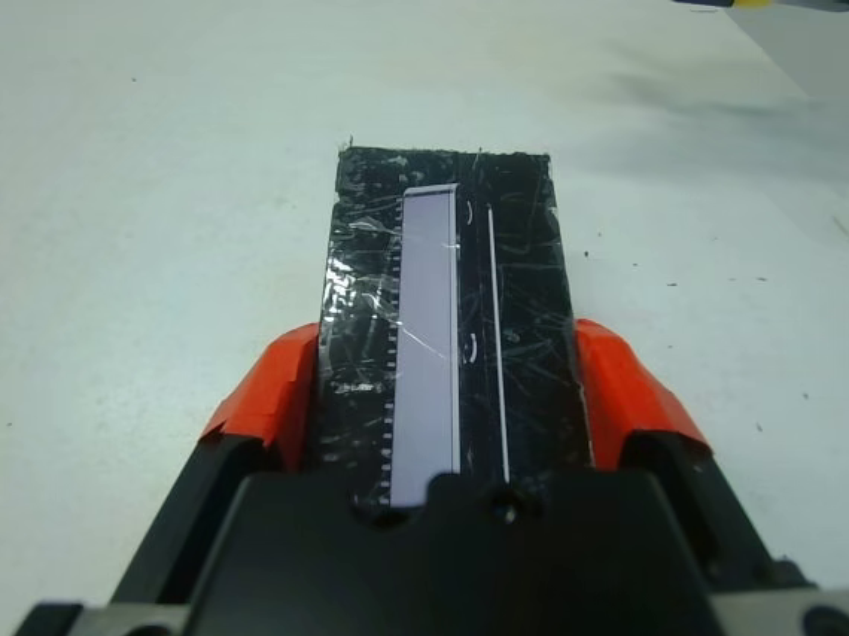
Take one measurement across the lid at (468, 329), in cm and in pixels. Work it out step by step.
Physical span: about 6.1 cm
Edges: (323, 324), (573, 334)
Span in pixels = sqrt((573 - 323)^2 + (334 - 324)^2) = 250 px
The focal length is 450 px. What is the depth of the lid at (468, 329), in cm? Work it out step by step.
Depth = focal length * physical span / span in pixels = 450 * 6.1 / 250 = 11.0 cm
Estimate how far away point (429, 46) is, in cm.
24.6
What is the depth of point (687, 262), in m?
0.16
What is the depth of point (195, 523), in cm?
6.5
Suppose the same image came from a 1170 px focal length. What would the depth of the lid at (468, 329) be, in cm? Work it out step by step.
Depth = focal length * physical span / span in pixels = 1170 * 6.1 / 250 = 28.5 cm
